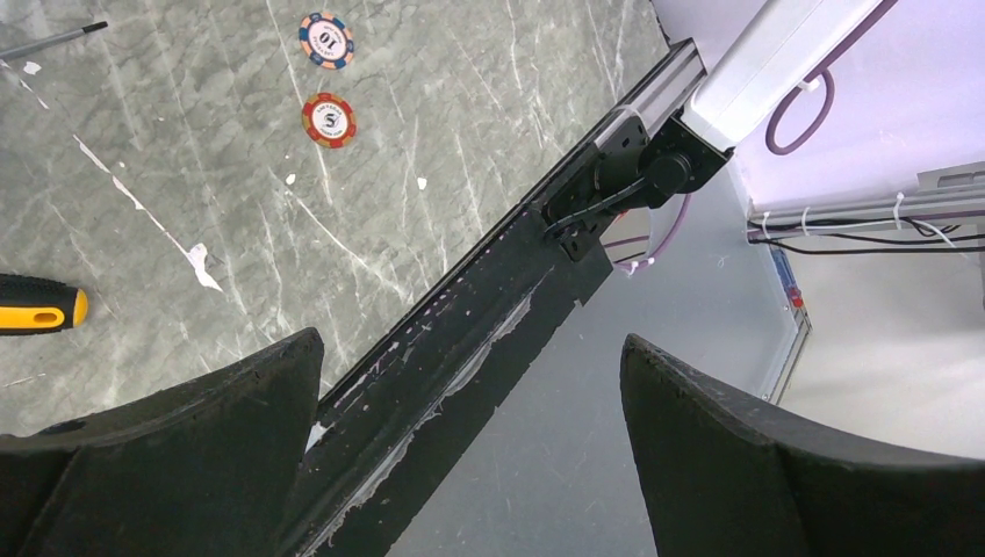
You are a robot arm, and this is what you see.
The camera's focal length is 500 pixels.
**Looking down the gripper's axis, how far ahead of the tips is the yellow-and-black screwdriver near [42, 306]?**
6.4 cm ahead.

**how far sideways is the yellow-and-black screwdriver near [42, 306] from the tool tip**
Roughly 21.9 cm to the left for the yellow-and-black screwdriver near [42, 306].

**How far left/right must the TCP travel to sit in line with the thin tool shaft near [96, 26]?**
22.3 cm to the left or so.

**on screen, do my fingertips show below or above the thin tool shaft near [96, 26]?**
The fingertips appear below the thin tool shaft near [96, 26] in the image.

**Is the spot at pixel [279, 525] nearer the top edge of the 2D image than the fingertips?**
No.

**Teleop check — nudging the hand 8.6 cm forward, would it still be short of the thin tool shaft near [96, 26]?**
yes

